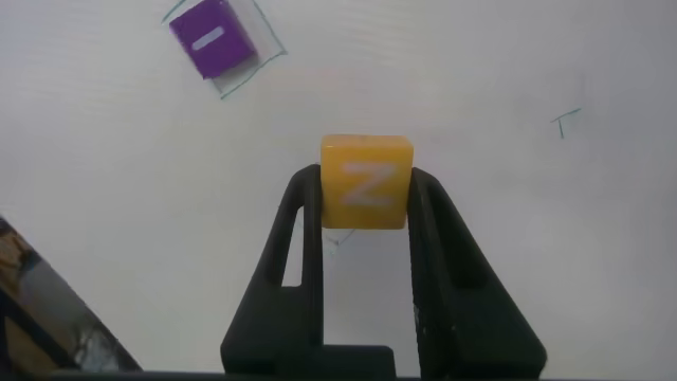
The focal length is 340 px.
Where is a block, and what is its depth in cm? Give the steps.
Location: (365, 165)
Edges: (322, 181), (409, 182)
Apparent size = √((409 − 322)² + (182 − 181)²) = 87 px
True size ≈ 2.8 cm
Depth = focal length × true size ÷ apparent size = 340 × 2.8 ÷ 87 = 10.9 cm
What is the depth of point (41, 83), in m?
0.186
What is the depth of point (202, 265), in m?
0.226
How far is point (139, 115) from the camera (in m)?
0.193
